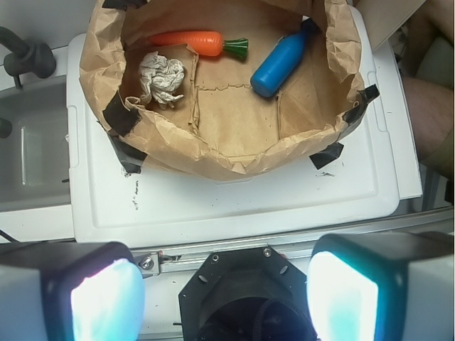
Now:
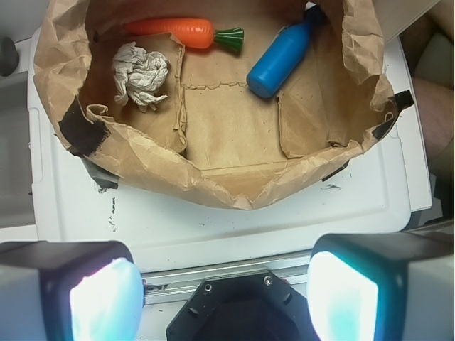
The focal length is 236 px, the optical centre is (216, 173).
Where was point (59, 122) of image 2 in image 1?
[103, 111]
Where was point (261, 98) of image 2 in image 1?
[264, 97]
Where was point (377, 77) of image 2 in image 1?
[354, 75]
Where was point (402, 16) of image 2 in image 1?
[388, 23]
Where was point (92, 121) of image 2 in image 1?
[129, 109]
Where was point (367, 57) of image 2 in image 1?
[346, 60]
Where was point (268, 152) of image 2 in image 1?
[269, 143]
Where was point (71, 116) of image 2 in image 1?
[113, 105]
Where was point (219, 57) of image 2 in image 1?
[227, 63]
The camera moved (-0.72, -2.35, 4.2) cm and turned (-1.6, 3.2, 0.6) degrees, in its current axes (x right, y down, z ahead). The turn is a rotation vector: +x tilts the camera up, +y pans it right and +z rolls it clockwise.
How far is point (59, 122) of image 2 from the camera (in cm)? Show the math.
Match in image 1: (103, 111)
Lens distortion: too large to triangulate
Depth by eye ≈ 13.6 cm
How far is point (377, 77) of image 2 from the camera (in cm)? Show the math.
Match in image 1: (354, 75)
Lens distortion: too large to triangulate
Depth by eye ≈ 15.9 cm
